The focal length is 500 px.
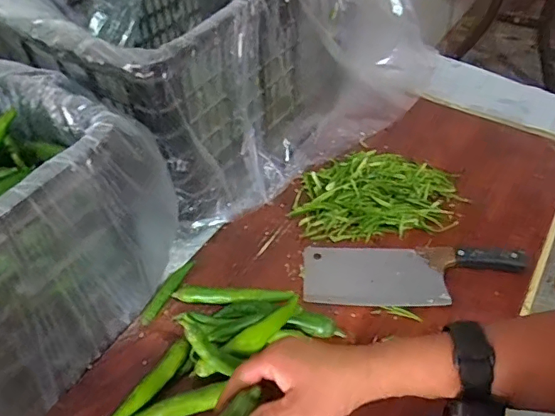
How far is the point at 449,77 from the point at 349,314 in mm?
583

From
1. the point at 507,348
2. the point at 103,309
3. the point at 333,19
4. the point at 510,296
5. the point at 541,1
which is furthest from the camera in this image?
the point at 541,1

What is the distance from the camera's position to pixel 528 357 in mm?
350

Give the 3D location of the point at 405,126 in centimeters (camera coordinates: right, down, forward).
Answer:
(23.2, -14.8, 89.8)

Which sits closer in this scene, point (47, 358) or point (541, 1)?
point (47, 358)

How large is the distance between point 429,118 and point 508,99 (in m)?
0.185

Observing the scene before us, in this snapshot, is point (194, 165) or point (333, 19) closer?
point (194, 165)

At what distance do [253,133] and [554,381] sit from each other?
0.464 metres

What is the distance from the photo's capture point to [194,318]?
586 mm

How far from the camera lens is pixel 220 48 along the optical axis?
578 mm

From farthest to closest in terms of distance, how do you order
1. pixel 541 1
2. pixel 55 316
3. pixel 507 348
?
pixel 541 1, pixel 55 316, pixel 507 348

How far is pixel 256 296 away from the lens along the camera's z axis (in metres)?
0.606

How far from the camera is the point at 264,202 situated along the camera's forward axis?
0.734 meters

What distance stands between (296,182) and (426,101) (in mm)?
328

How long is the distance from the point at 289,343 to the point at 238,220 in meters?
0.322

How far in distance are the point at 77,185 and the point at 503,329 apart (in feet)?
1.187

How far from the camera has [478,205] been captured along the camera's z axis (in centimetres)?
75.1

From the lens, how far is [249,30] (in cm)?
60.2

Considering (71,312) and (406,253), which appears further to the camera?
(406,253)

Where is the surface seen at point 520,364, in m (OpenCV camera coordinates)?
(0.172, 0.111, 0.351)

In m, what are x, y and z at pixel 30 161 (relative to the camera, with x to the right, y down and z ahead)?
(-0.274, -0.051, 0.550)

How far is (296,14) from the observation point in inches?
26.40

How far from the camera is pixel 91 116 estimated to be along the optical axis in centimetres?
46.1
